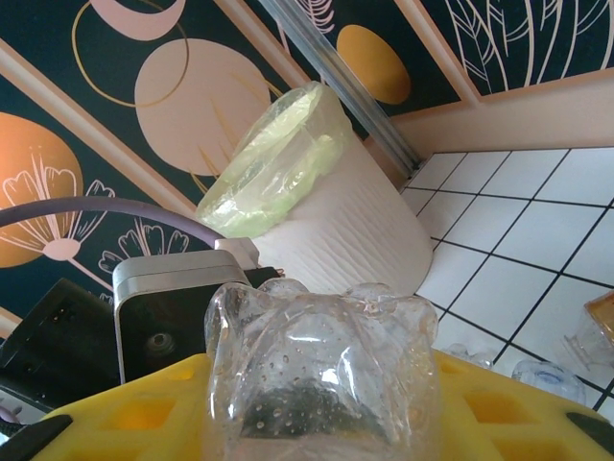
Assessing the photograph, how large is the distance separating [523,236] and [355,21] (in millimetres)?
449

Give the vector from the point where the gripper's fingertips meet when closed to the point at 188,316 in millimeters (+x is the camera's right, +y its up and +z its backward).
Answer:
(-42, 7, -35)

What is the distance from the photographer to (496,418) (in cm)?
7.1

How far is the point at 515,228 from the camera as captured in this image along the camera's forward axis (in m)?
0.52

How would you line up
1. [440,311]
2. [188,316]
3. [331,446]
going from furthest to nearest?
1. [440,311]
2. [188,316]
3. [331,446]

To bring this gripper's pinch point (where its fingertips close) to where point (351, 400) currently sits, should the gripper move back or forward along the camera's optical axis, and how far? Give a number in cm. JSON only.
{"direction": "back", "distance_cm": 2.3}

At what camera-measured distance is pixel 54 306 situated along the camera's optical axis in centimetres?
18.2

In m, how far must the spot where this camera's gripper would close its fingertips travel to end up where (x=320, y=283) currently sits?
0.45

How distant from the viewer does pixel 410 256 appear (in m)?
0.56

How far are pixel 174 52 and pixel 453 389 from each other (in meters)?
0.76

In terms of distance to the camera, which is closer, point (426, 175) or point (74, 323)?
point (74, 323)

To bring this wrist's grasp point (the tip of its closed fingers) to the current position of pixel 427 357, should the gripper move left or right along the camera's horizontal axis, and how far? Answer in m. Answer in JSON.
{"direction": "right", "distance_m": 0.022}

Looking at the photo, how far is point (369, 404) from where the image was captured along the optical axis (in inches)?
2.72

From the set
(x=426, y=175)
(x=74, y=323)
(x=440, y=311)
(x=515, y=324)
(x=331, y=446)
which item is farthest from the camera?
(x=426, y=175)

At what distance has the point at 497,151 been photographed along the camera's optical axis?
0.66 meters

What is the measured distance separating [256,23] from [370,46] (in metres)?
0.23

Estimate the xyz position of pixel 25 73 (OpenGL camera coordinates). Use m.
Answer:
(-0.458, 0.262, -0.611)

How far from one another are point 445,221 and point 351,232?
0.721 ft

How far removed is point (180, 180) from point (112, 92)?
7.38 inches

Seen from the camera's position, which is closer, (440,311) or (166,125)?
(440,311)

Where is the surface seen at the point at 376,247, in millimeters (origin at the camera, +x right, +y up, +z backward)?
(96, -18, -523)

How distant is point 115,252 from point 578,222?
0.73 meters

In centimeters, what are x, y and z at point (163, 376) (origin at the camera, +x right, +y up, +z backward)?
(-2.9, -2.9, -7.8)

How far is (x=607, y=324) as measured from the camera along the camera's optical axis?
299mm

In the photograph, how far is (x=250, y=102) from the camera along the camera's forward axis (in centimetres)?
75.3

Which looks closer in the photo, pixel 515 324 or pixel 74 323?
pixel 74 323

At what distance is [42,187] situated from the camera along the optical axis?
2.115 ft
